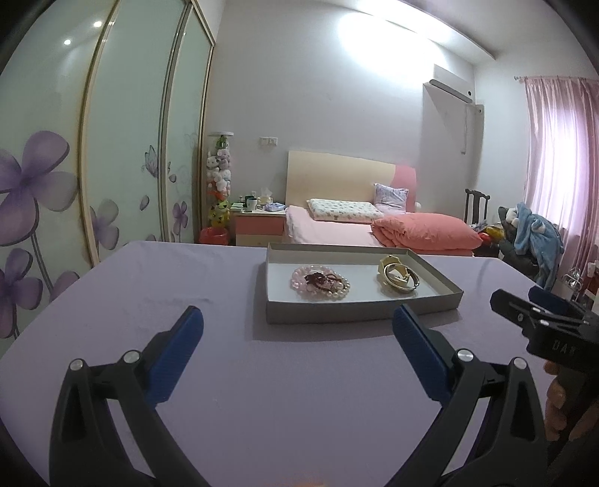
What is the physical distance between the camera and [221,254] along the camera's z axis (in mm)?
459

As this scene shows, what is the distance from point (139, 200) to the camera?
3.420 ft

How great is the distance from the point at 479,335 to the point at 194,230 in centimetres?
220.4

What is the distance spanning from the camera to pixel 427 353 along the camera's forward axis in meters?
0.071

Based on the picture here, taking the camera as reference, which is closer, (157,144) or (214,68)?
(157,144)

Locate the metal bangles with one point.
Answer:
(399, 278)

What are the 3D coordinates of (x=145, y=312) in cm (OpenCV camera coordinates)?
(-21.1, 9.5, 25.7)

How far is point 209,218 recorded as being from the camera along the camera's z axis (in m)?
2.060

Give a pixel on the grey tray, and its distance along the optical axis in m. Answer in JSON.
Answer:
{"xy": [359, 313], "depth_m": 0.284}

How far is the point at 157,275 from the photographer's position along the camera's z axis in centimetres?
35.1

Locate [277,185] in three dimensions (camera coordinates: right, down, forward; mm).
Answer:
(-206, -582, 2233)

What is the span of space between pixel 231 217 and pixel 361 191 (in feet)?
4.305

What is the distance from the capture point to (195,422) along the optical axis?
0.447ft

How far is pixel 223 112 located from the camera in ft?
6.248

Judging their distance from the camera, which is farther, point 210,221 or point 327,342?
point 210,221

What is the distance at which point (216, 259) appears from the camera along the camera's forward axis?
43.7 cm

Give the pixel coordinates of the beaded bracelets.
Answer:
(320, 283)

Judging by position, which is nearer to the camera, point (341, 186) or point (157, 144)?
point (157, 144)

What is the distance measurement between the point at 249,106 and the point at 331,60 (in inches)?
39.78

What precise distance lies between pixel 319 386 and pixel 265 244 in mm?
1898
